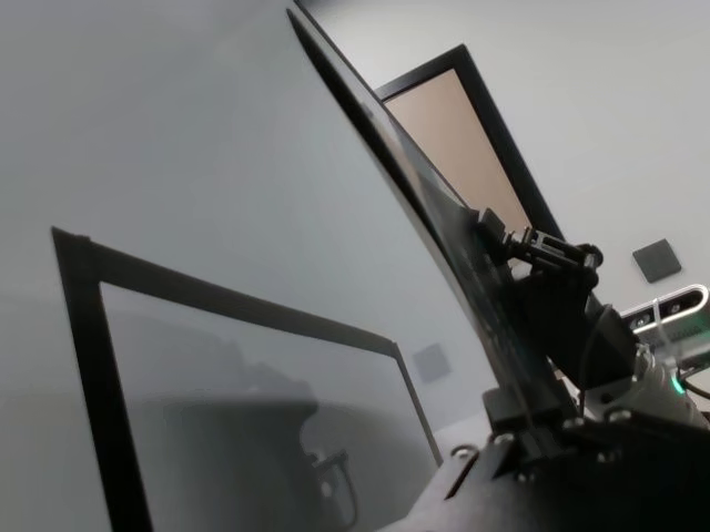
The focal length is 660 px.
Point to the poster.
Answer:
(433,222)

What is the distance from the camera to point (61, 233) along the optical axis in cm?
22.2

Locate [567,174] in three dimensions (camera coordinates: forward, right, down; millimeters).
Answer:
(1652, 504, -258)

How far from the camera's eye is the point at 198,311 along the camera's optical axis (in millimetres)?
273

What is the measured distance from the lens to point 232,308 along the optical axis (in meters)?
0.30

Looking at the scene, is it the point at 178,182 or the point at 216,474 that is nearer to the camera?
the point at 216,474

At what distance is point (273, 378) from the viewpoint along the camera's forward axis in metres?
0.31

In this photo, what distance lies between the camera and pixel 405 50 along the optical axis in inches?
72.48

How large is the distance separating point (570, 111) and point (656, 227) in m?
0.36

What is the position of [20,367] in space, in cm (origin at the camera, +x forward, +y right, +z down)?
(18.3, -9.3, 2.4)

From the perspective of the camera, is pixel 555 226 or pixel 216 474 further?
pixel 555 226

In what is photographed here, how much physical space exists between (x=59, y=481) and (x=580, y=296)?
432 mm

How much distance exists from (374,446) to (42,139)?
0.23m

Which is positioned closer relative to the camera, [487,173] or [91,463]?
[91,463]

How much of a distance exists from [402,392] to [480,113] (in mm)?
1386

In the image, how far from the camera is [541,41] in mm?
1728

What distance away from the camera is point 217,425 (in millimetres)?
251

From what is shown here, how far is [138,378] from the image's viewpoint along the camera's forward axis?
222mm
